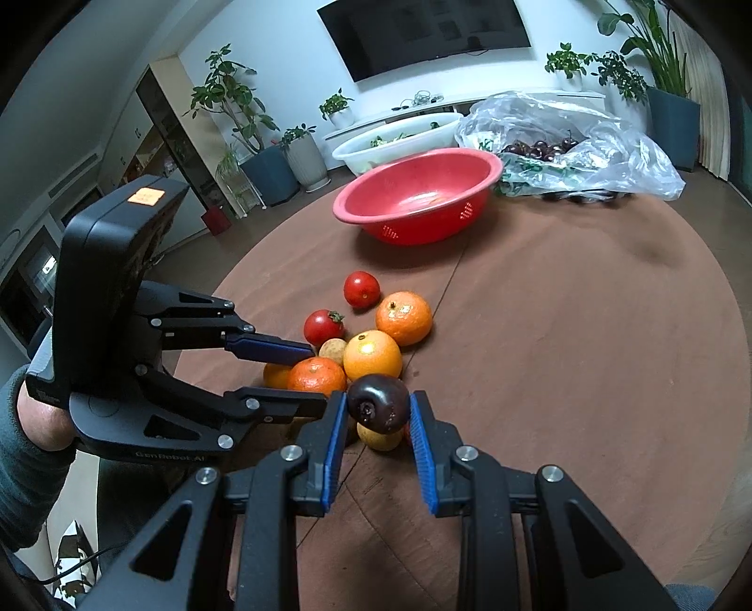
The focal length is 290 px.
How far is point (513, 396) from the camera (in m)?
0.154
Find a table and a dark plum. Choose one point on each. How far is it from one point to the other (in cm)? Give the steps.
Table: at (587, 376), depth ≈ 14.1 cm
Dark plum: at (378, 408), depth ≈ 11.0 cm
Difference across the image ≈ 12.8 cm
Depth difference = 14.1 - 11.0 = 3.1 cm
Distance = sqrt(difference across the image^2 + depth difference^2) = sqrt(12.8^2 + 3.1^2) = 13.2 cm
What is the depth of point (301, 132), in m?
1.800
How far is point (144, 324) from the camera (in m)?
0.124
